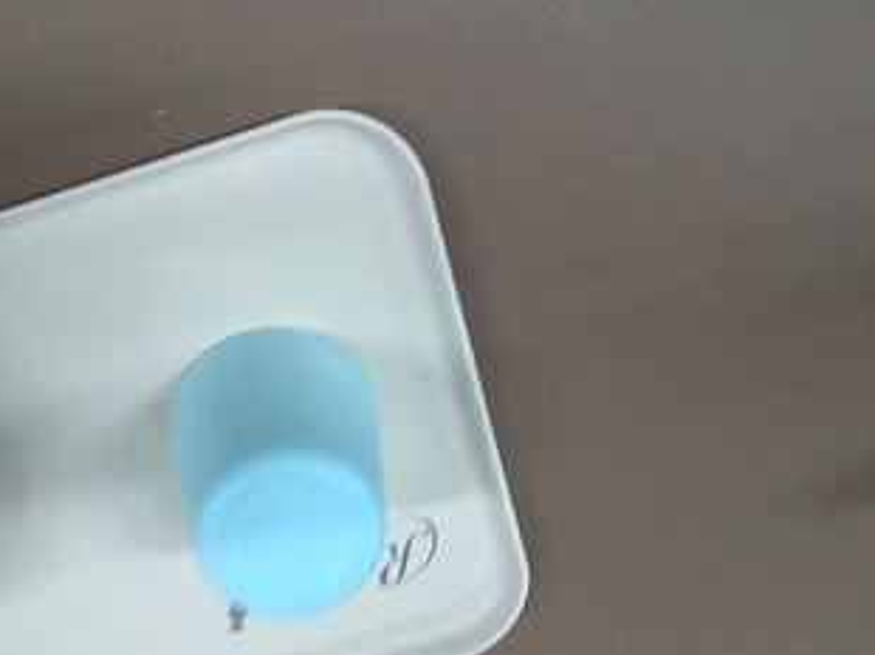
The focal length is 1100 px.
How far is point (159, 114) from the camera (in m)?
0.352
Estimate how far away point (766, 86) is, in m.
0.371
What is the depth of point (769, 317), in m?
0.403
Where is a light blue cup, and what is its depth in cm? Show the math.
Location: (275, 410)
Edge pixels: (182, 477), (379, 466)
Size in pixels = √((379 − 182)² + (477 − 466)²) = 197 px
Real size ≈ 5.9 cm
Distance = focal length × real size / size in pixels = 1100 × 5.9 / 197 = 32.9 cm
